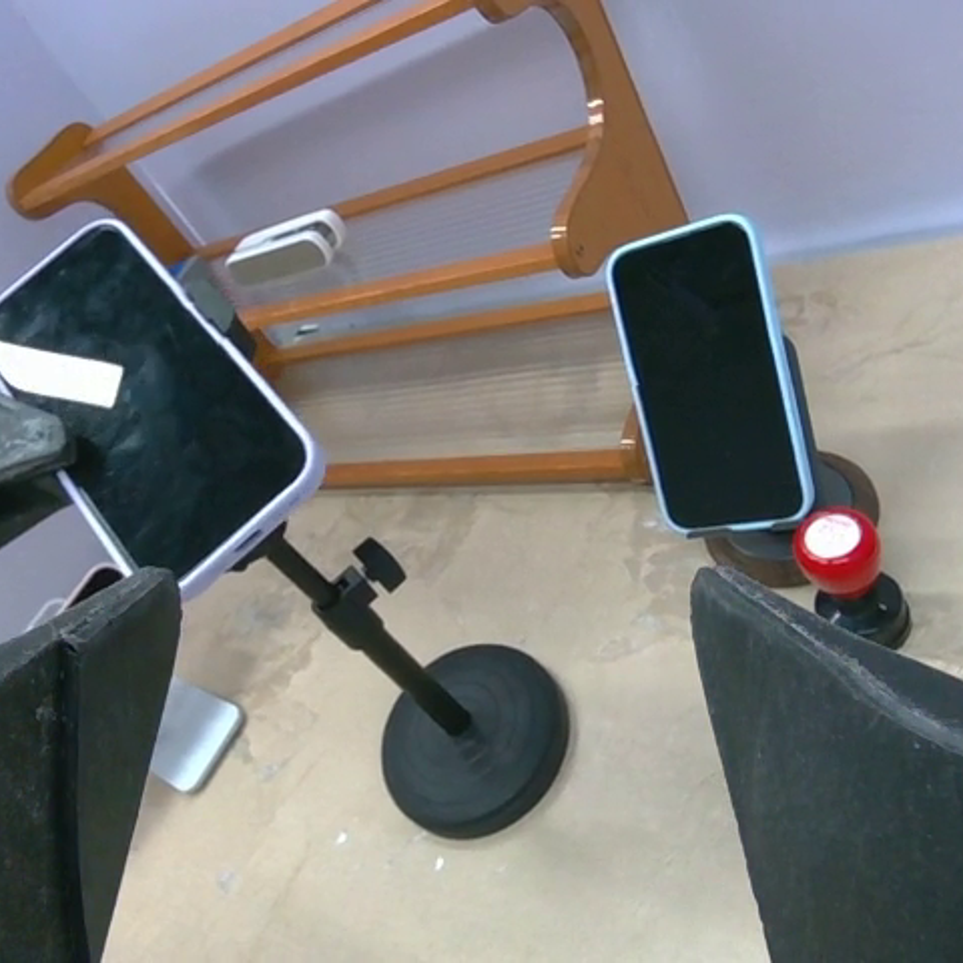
### In the picture, would the stand at x=478, y=723 be moved right or left to get to the red knob?
right

### If the robot picked up the phone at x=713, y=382, which horizontal direction would it need to carry it to reach the stand at x=478, y=723?
left

### In the displayed image, does the stand at x=478, y=723 lie down or up relative to the red knob?
down

### In the image, to move the phone to the stand at x=478, y=723, is the direction down or up?
down

